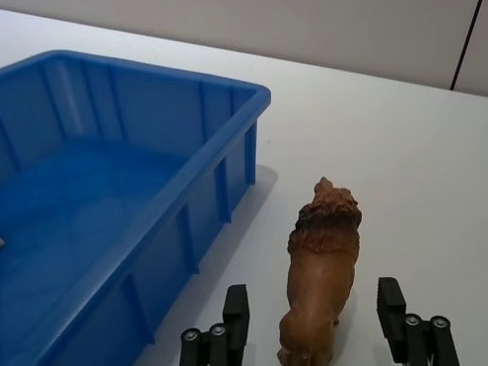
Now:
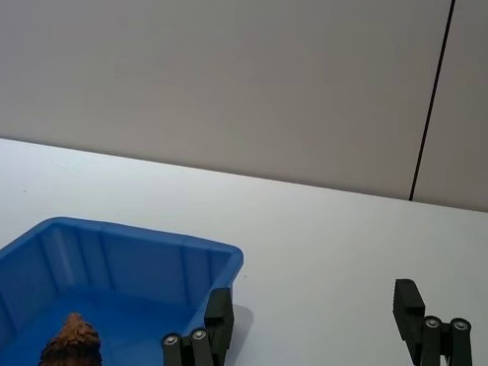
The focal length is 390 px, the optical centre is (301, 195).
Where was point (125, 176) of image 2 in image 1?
[139, 50]
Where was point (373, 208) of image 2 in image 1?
[409, 94]
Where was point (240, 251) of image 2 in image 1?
[266, 88]
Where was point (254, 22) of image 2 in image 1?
out of view
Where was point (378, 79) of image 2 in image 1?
out of view
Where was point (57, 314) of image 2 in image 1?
[65, 158]
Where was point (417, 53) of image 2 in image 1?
out of view
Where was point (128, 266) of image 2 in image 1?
[141, 111]
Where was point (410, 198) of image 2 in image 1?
[452, 87]
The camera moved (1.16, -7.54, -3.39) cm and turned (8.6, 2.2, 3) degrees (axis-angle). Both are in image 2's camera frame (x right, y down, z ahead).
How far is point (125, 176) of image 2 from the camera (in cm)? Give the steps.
In image 1: (139, 50)
Lens distortion: small
Without the rotation = (139, 50) rotated by (-8.6, -2.2, -3) degrees = (123, 120)
Shift in y = 120 - 176 = -56 px
Pixels from centre = 120 - 195 = -75 px
Depth = (focal length * move down - pixels from centre * move ahead) / shift = (390 * (-7.54) - (-75) * (-3.39)) / (-56) = (-2940.6 - 254.25) / (-56) = -3194.85 / (-56) = 57.1 cm
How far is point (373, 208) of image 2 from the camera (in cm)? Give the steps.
In image 1: (409, 94)
Lens distortion: small
Without the rotation = (409, 94) rotated by (-8.6, -2.2, -3) degrees = (387, 150)
Shift in y = 150 - 208 = -58 px
Pixels from centre = 150 - 195 = -45 px
Depth = (focal length * move down - pixels from centre * move ahead) / shift = (390 * (-7.54) - (-45) * (-3.39)) / (-58) = (-2940.6 - 152.55) / (-58) = -3093.15 / (-58) = 53.3 cm
